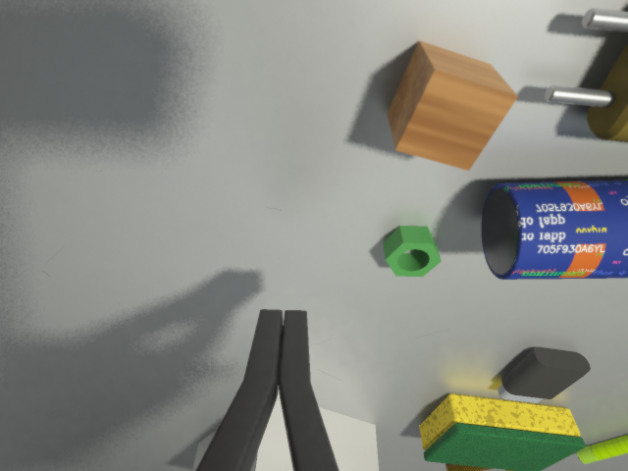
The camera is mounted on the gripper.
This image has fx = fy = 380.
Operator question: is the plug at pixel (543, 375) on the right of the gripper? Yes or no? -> yes
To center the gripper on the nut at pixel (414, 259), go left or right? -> Looks like right.
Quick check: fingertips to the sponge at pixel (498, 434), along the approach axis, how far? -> 0.4 inches.
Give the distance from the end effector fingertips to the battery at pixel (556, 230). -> Distance is 3.6 inches.
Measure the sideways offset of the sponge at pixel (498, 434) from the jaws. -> 4.9 inches to the right or so.
